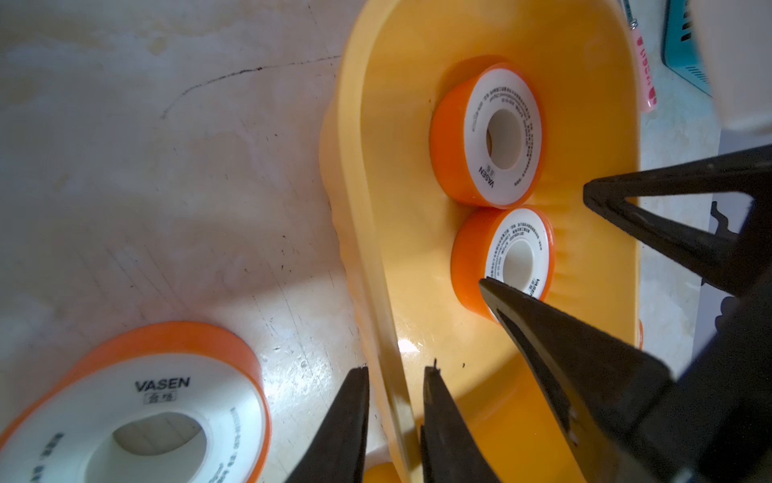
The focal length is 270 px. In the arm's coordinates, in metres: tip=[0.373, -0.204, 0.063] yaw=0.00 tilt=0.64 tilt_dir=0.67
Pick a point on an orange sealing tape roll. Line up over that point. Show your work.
Orange sealing tape roll: pixel (502, 245)
Going straight down, the gripper lands at: (389, 385)
Error right in the image ≈ 0.086 m
Error up in the image ≈ 0.038 m
Image right, in the arm's axes = (cos(yaw), sin(yaw)) = (cos(0.00), sin(0.00)) = (1.000, 0.000)
Image up, in the arm's axes = (-sin(yaw), cos(yaw)) = (0.000, 1.000)
Move = error right · image right + error up · image up = 0.086 · (1.000, 0.000) + 0.038 · (0.000, 1.000) = (0.086, 0.038) m
Target = tip + move = (0.373, -0.204) + (0.086, 0.038) = (0.459, -0.166) m
Length of the move = √(0.086² + 0.038²) = 0.094 m
Already lined up (within 0.02 m)? 0.094 ≥ 0.02, so no
